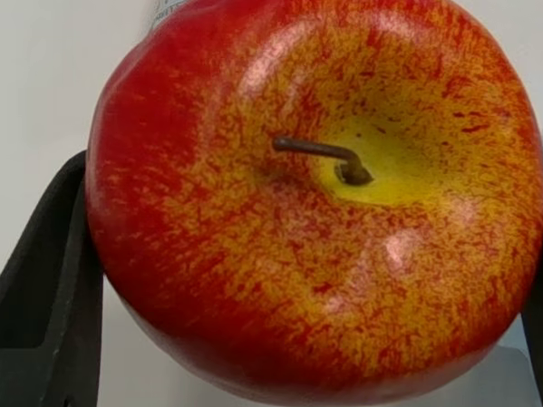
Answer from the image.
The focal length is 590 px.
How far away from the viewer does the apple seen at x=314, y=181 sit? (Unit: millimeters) 84 mm
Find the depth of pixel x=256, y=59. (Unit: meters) 0.082 m
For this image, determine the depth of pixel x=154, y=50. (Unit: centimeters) 8.6 cm
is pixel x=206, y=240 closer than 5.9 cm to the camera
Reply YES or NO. NO
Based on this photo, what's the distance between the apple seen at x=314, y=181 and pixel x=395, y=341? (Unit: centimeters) 2.5 cm
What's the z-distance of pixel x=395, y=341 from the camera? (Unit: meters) 0.079 m
